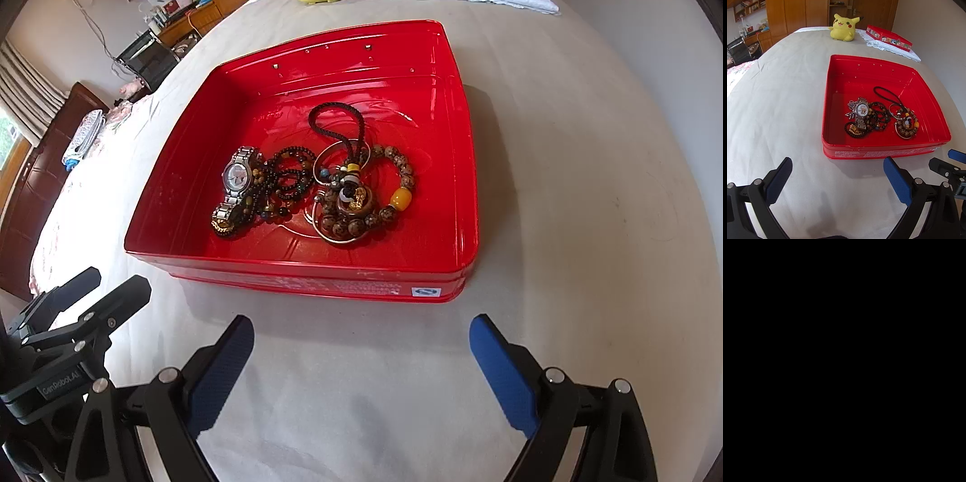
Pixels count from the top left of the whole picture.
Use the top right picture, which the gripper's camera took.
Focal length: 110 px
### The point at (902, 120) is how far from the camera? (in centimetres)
22.6 cm

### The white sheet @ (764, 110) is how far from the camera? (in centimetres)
21.3 cm

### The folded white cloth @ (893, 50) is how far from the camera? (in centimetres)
49.4 cm

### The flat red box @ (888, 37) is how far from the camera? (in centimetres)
47.8 cm

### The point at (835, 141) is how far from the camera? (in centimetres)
19.7 cm

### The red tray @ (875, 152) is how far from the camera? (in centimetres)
15.3 cm

